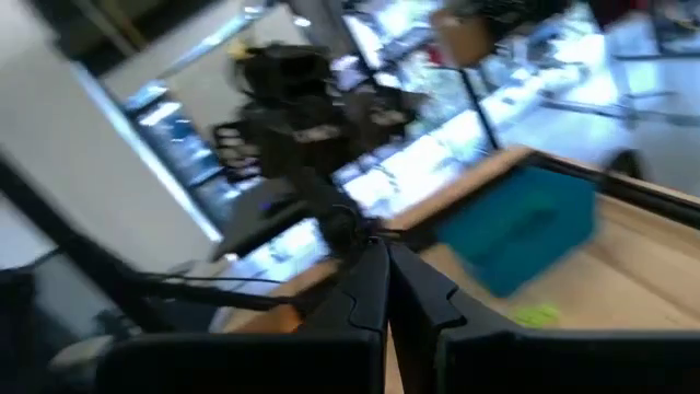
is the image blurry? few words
Yes, most of it is.
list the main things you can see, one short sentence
I can see black gripper fingers, a teal box-like object, a small bright green item, a table, a black robot arm or similar equipment, and bright windows behind.
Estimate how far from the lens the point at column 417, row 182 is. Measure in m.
2.98 m
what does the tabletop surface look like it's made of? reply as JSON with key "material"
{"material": "wood"}
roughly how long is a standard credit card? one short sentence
A standard credit card is about 85.6 mm long.
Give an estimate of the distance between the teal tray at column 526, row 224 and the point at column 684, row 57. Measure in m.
2.96 m
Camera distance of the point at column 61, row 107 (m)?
2.86 m
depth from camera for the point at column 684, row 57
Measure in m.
2.46 m
